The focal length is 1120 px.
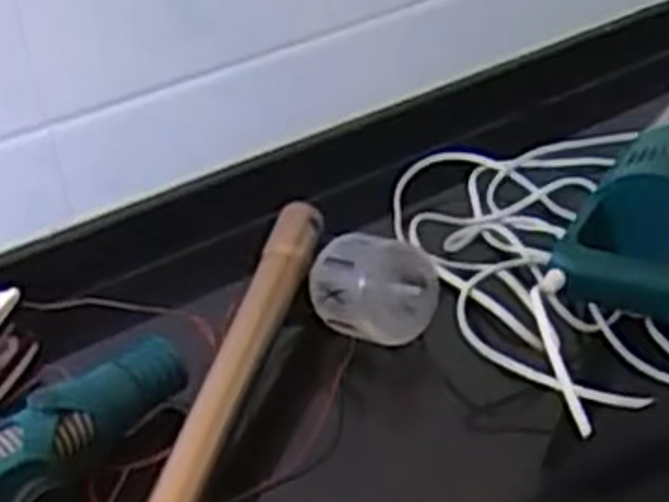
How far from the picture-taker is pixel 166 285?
0.899 meters

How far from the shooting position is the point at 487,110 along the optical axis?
103.8 centimetres

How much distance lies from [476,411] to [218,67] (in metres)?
0.339

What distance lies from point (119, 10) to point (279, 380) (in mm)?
289

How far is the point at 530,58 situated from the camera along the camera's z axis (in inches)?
42.18

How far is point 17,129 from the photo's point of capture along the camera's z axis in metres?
0.800

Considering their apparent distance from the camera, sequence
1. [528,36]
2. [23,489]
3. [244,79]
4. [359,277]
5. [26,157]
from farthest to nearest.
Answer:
[528,36], [244,79], [26,157], [359,277], [23,489]

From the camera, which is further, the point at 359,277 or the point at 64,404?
the point at 359,277

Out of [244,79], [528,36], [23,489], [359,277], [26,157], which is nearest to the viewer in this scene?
[23,489]

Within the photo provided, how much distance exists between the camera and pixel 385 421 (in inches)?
29.90

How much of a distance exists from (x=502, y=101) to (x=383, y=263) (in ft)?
1.166

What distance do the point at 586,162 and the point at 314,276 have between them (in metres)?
0.311

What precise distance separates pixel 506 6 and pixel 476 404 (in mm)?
418

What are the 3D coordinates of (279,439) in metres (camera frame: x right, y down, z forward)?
(-0.039, 0.135, 0.794)

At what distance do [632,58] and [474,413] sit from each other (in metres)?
0.539

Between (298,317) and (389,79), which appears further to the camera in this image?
(389,79)

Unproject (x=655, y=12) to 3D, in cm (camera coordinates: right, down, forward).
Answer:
(33.2, -24.7, 116.3)

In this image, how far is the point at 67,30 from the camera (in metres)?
0.792

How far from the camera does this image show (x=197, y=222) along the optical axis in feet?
2.988

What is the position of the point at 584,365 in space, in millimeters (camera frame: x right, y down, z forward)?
(166, 76, 738)

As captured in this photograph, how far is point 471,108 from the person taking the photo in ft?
3.384

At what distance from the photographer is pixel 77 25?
794mm

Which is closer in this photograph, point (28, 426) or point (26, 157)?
point (28, 426)
